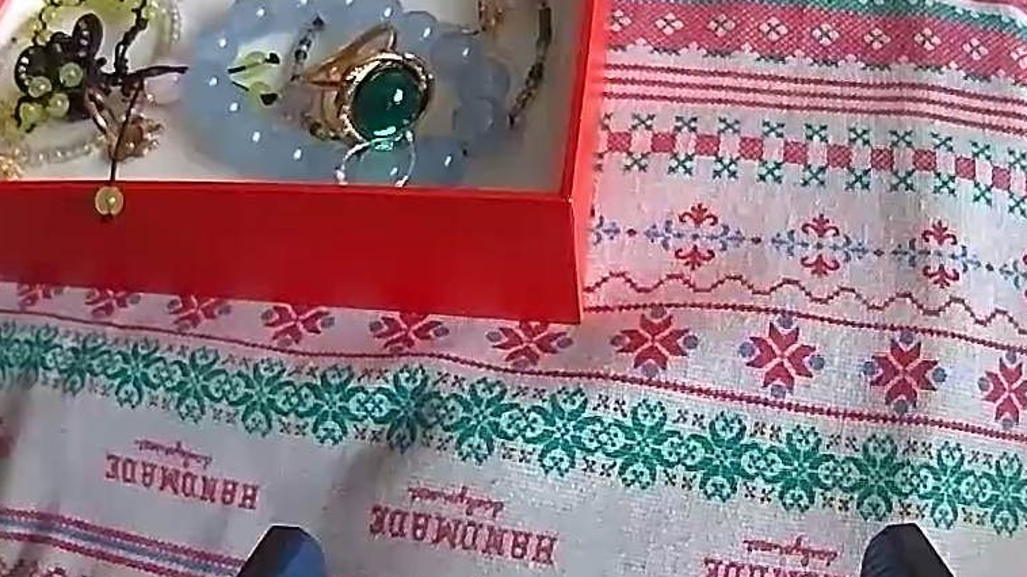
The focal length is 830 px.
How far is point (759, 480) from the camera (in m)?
0.178
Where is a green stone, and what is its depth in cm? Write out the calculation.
Position in the image: (388, 98)
Edges: (365, 141), (406, 65)
Span in the image = √((406 - 365)² + (141 - 65)²) = 86 px
True span ≈ 1.8 cm
Depth = focal length × true span / span in the image = 830 × 1.8 / 86 = 17.4 cm
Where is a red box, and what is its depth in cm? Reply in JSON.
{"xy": [424, 251], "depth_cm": 16.5}
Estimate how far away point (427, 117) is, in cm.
17.0
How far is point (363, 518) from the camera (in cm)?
17.4
